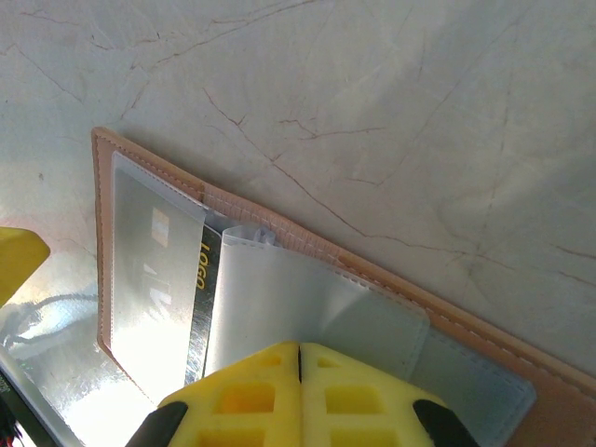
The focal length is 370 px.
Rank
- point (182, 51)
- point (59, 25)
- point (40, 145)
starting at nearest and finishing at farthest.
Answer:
point (182, 51)
point (59, 25)
point (40, 145)

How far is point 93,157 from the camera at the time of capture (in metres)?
0.138

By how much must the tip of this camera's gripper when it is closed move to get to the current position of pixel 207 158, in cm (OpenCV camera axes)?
(-2.7, -5.5, 1.5)

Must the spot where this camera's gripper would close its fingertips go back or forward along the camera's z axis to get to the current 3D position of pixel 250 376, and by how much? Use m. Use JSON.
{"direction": "back", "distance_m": 0.020}

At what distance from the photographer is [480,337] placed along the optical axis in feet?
0.233

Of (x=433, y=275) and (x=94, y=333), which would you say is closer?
(x=433, y=275)

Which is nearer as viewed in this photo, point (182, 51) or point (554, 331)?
point (554, 331)

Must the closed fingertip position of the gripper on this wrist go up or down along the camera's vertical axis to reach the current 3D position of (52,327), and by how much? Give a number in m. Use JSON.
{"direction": "down", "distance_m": 0.028}

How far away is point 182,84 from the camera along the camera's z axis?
0.351ft

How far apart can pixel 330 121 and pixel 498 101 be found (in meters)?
0.034

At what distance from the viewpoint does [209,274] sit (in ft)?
0.360

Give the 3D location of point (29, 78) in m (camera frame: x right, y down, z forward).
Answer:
(-0.120, -0.066, 0.164)

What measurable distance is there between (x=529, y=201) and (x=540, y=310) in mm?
20

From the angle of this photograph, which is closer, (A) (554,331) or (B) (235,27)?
(A) (554,331)

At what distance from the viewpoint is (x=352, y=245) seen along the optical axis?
8.6 cm

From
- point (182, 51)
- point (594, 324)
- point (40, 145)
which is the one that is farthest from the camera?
point (40, 145)

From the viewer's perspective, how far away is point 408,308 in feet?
0.253

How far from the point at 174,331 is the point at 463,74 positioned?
0.118m

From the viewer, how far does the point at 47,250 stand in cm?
15.3

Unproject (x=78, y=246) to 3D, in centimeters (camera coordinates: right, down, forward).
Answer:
(-10.2, 1.0, 17.3)

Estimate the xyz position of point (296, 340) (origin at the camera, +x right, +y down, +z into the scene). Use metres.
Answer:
(0.001, 0.030, 0.095)

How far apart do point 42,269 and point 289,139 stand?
0.630 ft

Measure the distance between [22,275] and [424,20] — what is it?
16.8 cm

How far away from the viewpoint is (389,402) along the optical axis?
0.064 meters

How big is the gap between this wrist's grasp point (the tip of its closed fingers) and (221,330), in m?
0.028

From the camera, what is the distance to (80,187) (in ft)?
0.521

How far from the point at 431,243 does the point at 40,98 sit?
0.579 feet
